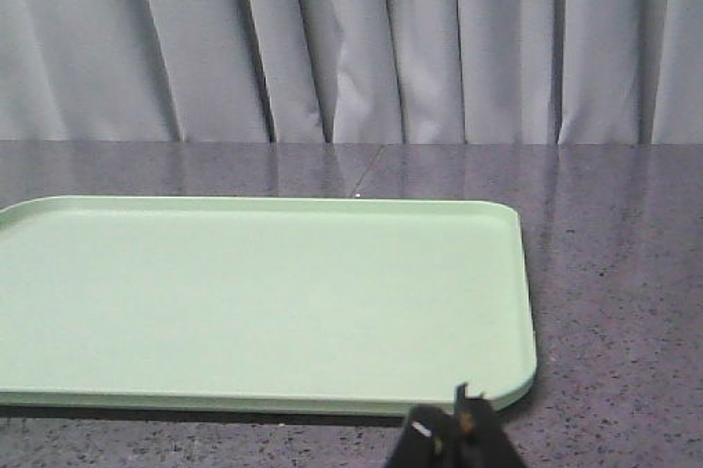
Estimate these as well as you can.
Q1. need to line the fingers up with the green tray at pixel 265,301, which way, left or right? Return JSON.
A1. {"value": "left"}

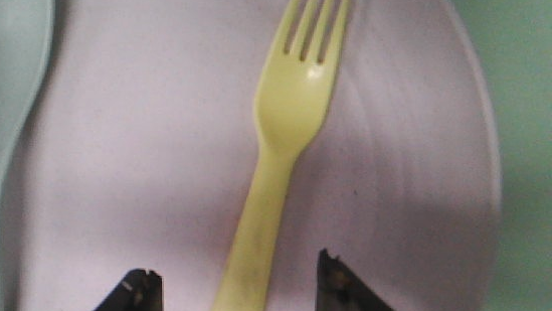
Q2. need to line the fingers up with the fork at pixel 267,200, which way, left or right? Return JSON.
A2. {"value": "right"}

